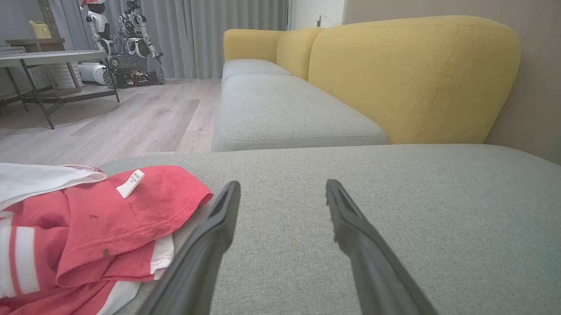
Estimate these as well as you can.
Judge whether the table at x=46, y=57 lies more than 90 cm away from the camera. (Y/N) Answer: Y
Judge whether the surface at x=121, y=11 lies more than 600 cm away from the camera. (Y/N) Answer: N
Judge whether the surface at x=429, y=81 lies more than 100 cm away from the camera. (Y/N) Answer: N
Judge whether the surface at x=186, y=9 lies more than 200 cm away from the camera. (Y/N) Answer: Y
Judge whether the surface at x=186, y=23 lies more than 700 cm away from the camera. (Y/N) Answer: N
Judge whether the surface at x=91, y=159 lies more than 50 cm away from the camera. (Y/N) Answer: Y
